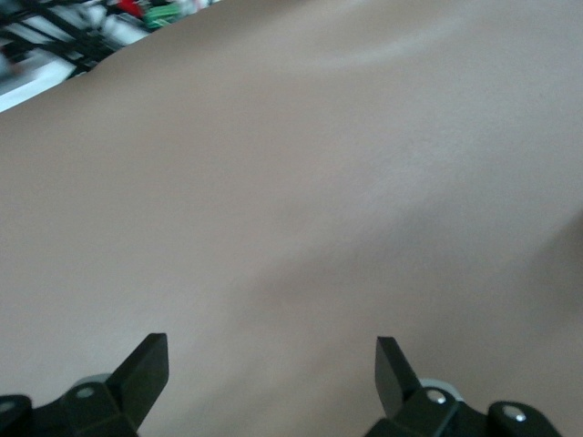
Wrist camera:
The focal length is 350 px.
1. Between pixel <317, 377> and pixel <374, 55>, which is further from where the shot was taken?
It's pixel <374, 55>.
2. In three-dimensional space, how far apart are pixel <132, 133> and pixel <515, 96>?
Just about 37.2 centimetres.
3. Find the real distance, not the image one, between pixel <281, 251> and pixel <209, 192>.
I get 8.3 centimetres.
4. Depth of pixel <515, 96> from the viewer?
About 35.2 centimetres from the camera.
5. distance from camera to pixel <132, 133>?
31.4 centimetres or so.
